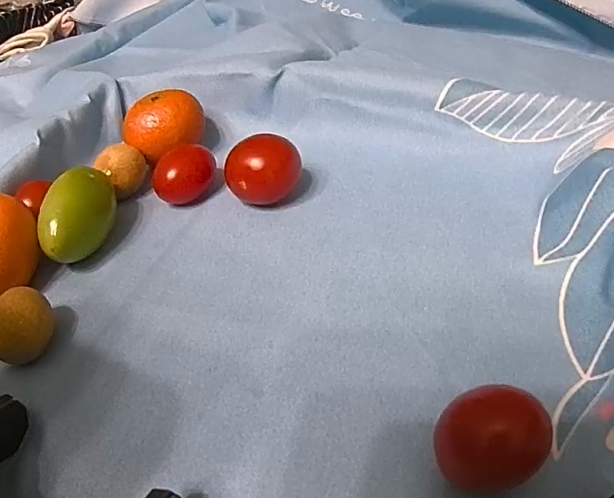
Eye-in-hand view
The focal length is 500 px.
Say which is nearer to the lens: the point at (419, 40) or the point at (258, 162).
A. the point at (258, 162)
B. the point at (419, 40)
A.

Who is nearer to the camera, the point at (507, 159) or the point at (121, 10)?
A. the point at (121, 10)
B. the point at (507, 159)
B.

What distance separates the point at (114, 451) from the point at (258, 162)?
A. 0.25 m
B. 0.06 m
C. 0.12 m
C.

